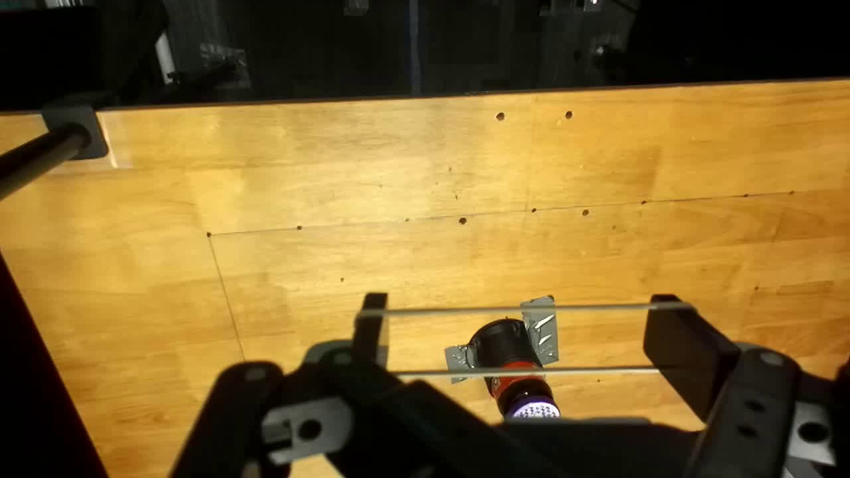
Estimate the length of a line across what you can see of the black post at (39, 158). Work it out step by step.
True span: about 3.3 cm
Edge pixels: (29, 141), (47, 171)
Span in the image = sqrt((47 - 29)^2 + (171 - 141)^2) = 35 px
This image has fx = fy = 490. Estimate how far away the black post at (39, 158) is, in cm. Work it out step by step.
Depth = focal length * true span / span in the image = 490 * 3.3 / 35 = 46.2 cm
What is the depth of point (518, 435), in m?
0.09
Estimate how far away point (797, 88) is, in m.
0.59
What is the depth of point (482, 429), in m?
0.09
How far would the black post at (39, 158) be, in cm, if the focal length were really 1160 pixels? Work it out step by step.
Depth = focal length * true span / span in the image = 1160 * 3.3 / 35 = 109.4 cm
